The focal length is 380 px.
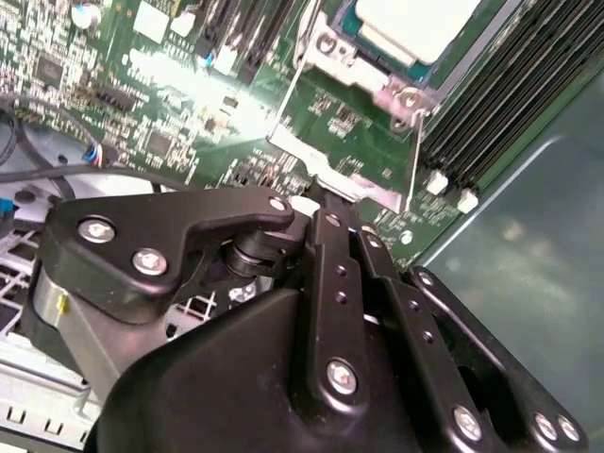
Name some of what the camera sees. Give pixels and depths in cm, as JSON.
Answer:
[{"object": "cpu", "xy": [416, 24], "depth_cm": 15.6}]

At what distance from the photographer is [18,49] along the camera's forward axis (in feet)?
0.573

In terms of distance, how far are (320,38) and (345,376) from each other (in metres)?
0.147

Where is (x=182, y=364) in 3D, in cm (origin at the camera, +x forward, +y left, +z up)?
(6.0, 1.9, -2.3)

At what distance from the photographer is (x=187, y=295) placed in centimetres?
9.7

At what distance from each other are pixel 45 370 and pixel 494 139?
247 mm

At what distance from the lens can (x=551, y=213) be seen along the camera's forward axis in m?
0.165

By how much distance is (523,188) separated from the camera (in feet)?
0.604

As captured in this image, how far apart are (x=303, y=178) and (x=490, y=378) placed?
0.451 feet

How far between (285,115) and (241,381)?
14.9 cm

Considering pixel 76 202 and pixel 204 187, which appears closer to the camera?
pixel 76 202

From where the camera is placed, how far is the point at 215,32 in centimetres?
15.6

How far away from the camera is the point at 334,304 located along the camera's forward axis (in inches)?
3.20

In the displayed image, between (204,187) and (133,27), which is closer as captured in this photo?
(133,27)

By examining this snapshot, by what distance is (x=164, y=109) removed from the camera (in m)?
0.188

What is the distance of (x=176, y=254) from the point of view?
0.077 m

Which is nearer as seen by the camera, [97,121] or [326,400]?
[326,400]

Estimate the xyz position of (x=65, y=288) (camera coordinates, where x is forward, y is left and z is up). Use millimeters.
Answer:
(70, 44, -12)
